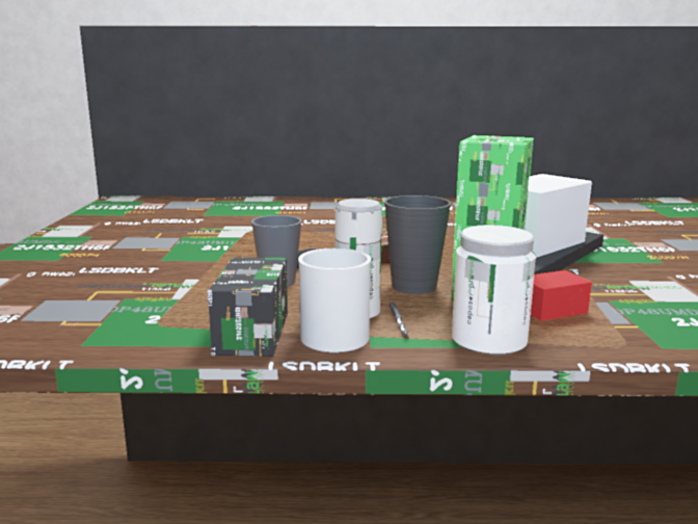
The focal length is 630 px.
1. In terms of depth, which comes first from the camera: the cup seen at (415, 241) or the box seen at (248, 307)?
the box
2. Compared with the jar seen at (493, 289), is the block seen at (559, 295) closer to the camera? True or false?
false
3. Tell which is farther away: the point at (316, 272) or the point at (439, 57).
the point at (439, 57)
